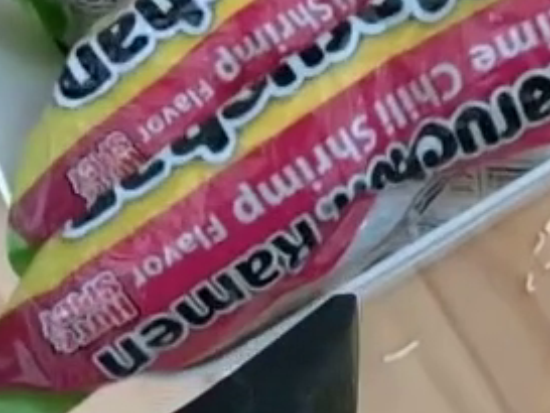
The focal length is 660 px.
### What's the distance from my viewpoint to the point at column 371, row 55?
approximately 10.7 centimetres

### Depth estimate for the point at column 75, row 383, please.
approximately 12.6 centimetres

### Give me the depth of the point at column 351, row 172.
approximately 10.8 centimetres

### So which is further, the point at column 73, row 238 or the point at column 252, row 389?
the point at column 73, row 238

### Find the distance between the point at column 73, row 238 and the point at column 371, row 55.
approximately 6.0 centimetres

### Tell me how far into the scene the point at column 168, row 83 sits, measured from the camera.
approximately 12.0 centimetres

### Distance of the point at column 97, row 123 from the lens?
approximately 12.4 centimetres

